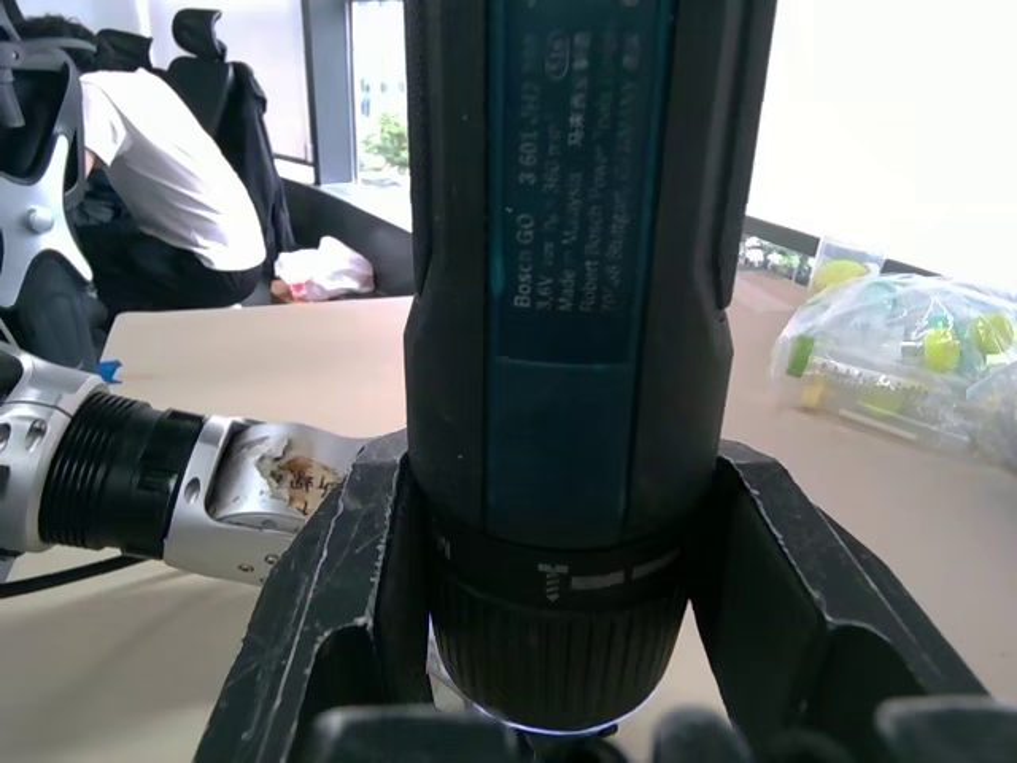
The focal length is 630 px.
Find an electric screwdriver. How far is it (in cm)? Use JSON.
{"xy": [583, 131], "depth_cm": 5.6}
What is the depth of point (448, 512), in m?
0.071
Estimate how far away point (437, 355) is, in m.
0.065
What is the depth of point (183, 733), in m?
0.241
